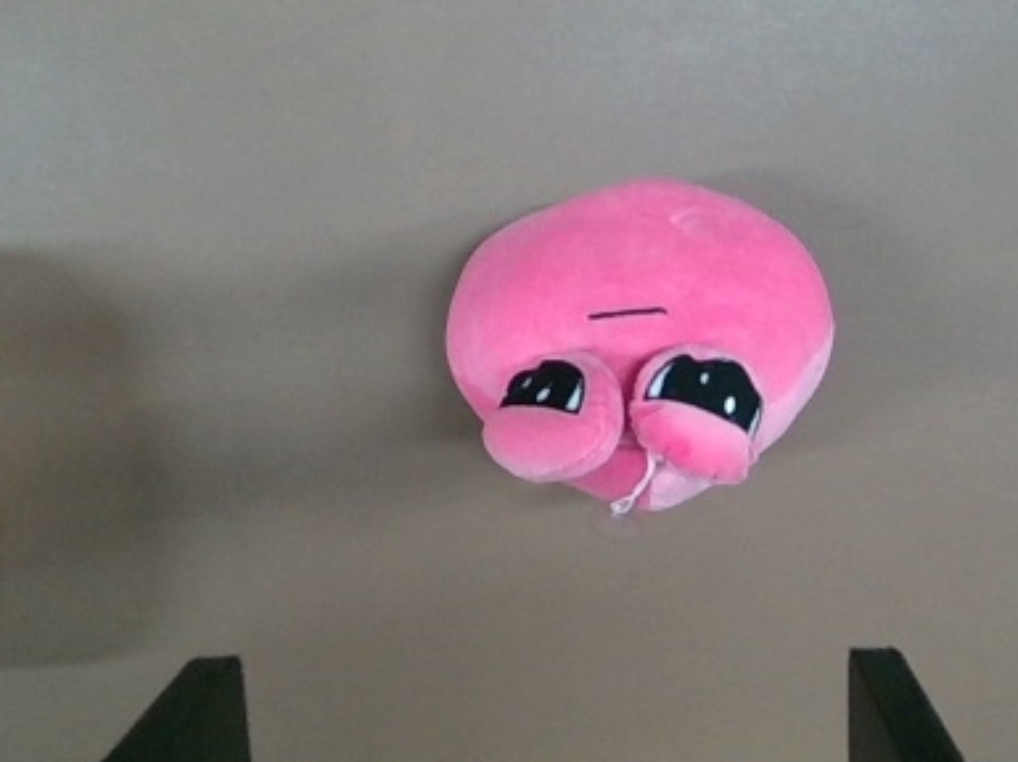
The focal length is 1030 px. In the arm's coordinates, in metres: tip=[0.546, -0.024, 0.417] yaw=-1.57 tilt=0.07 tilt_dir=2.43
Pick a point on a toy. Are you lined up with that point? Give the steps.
Toy: pixel (643, 326)
Going straight down, the gripper lands at: (617, 323)
Gap right in the image ≈ 0.012 m
Gap up in the image ≈ -0.002 m
Image right, in the arm's axes = (cos(yaw), sin(yaw)) = (cos(-1.57), sin(-1.57)) = (0.001, -1.000)
Image up, in the arm's axes = (-sin(yaw), cos(yaw)) = (1.000, 0.001)
Move = gap right × image right + gap up × image up = 0.012 × (0.001, -1.000) + (-0.002) × (1.000, 0.001) = (-0.002, -0.012) m
New position = tip + move = (0.546, -0.024) + (-0.002, -0.012) = (0.544, -0.036) m
Length of the move = √((-0.002)² + (-0.012)²) = 0.012 m
Lined up (within 0.02 m)? 0.012 < 0.02, so yes
